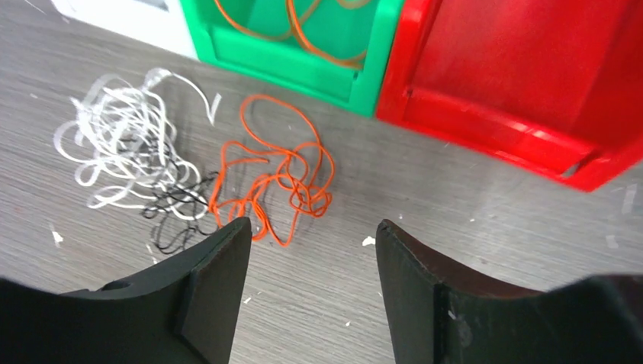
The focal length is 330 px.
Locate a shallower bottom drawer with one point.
no shallower bottom drawer visible
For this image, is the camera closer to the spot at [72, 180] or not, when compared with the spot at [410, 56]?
no
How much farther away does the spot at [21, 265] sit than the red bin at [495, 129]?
13.8 cm
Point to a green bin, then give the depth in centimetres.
[303, 72], 18.9 cm
